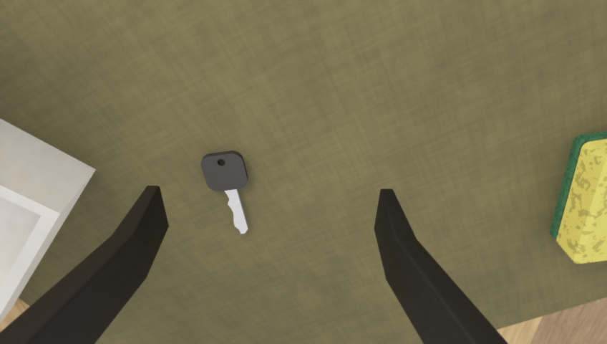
The 3D distance between the point at 303,44 and the key seen at 227,180 comes to 78 mm.
Along the camera's viewing axis, the point at 350,273 is 240 mm out.
In this image, the depth of the point at 327,26 is roughly 160 mm.
When the point at 166,299 and the key seen at 227,180 are compared by camera distance, the farther is the point at 166,299.
The point at 303,44 has a depth from the camera of 164 mm.
The scene depth at the point at 154,13 is 155 mm.
